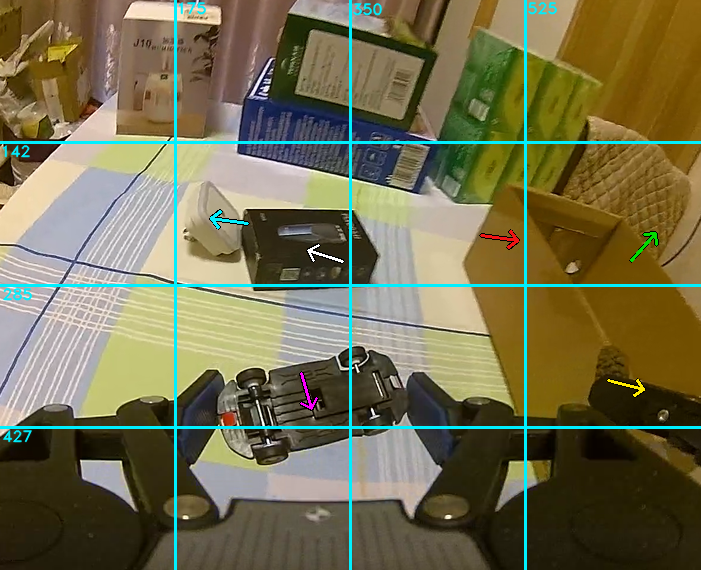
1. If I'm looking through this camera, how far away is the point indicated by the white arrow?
roughly 42.2 cm
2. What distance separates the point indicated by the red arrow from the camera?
roughly 43.9 cm
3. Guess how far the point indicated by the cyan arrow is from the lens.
roughly 40.6 cm
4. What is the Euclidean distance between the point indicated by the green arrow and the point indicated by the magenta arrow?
roughly 107.2 cm
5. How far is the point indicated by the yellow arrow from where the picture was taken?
roughly 15.8 cm
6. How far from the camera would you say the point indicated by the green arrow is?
roughly 87.9 cm
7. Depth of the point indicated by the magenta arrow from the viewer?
roughly 13.1 cm
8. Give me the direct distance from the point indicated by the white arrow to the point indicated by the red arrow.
roughly 21.5 cm
